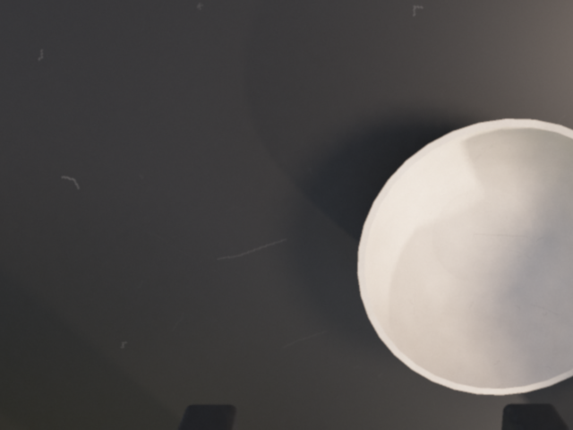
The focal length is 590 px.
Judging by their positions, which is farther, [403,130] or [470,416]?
[470,416]

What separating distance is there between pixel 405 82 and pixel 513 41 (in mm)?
54

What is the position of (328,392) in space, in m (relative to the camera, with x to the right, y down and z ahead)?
(0.024, 0.100, 0.333)

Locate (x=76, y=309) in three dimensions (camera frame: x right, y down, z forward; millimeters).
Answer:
(-115, 52, 333)

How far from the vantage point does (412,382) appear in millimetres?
326

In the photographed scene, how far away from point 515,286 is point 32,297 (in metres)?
0.260

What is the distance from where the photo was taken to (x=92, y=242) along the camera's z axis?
0.322 meters

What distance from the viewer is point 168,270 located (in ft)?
1.056

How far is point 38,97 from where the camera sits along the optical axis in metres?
0.303

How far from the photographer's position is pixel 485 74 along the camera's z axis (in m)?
0.279

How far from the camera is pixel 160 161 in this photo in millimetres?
306

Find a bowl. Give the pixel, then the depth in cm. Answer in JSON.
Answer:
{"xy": [506, 256], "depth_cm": 29.8}

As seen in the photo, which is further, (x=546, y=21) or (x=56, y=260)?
(x=56, y=260)

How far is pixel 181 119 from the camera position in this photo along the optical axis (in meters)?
0.299

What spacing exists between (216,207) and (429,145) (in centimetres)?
11.9

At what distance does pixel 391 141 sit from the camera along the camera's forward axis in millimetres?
292

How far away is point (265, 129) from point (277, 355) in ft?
0.410
